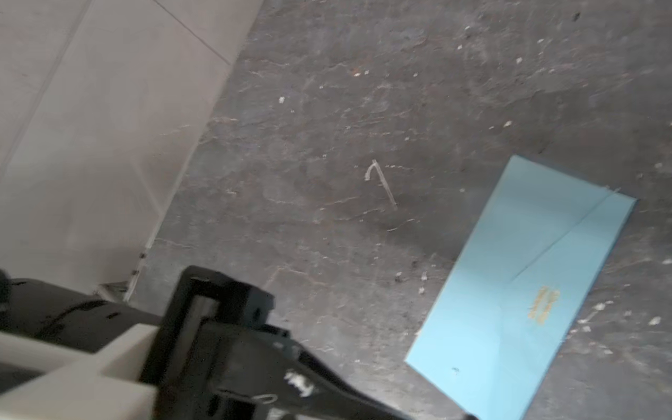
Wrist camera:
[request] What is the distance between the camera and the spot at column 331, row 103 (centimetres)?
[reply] 49.6 cm
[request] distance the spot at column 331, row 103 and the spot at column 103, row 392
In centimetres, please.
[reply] 45.4 cm
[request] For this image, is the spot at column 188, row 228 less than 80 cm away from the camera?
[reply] Yes
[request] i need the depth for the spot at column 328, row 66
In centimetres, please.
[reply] 52.0 cm
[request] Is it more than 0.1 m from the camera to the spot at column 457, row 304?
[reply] Yes
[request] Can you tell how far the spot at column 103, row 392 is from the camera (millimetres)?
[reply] 77 mm
